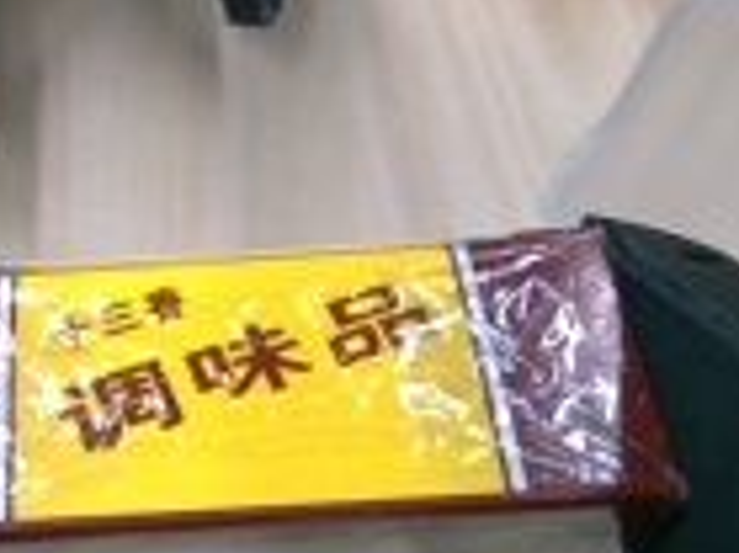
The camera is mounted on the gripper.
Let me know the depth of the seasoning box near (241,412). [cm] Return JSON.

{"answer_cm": 8.4}

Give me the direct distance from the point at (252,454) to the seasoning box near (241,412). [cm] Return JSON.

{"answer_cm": 0.3}

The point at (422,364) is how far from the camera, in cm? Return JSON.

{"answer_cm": 8.8}

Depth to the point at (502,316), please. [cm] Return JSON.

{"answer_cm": 9.2}

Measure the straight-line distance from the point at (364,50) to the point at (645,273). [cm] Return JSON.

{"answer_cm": 23.4}

